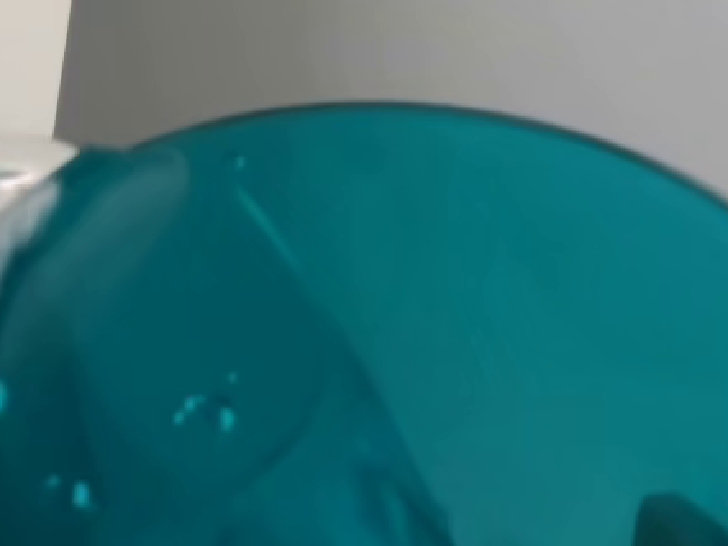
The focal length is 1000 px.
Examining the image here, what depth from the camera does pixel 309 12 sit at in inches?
16.58

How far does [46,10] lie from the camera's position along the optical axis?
0.27 meters

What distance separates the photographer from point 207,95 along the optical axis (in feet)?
1.43

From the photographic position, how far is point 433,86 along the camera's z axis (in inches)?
16.25

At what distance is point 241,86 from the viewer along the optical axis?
1.413ft

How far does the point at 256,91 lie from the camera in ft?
1.41

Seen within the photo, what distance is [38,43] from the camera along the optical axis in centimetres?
27.0

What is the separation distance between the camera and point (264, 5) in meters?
0.43
